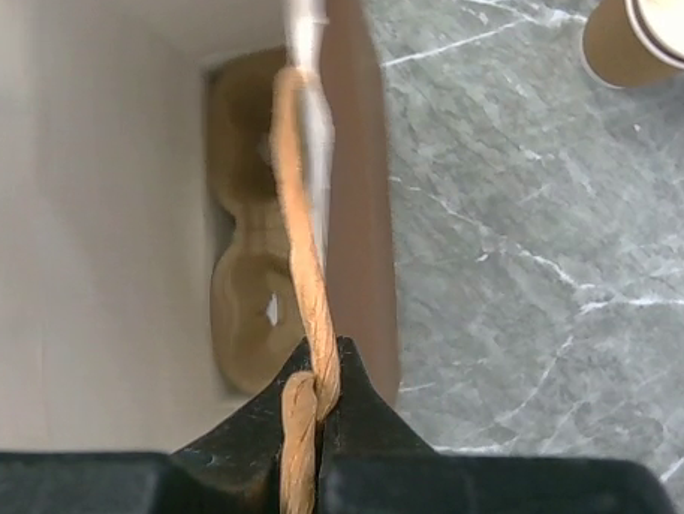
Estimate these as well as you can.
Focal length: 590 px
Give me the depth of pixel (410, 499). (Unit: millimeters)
approximately 32 mm
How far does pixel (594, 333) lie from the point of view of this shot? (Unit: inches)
approximately 17.3 in
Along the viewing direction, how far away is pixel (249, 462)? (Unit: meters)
approximately 0.073 m
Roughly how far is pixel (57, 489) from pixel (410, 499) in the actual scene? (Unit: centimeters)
approximately 2.0 cm
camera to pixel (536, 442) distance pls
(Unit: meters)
approximately 0.436 m
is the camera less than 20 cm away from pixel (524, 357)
nope
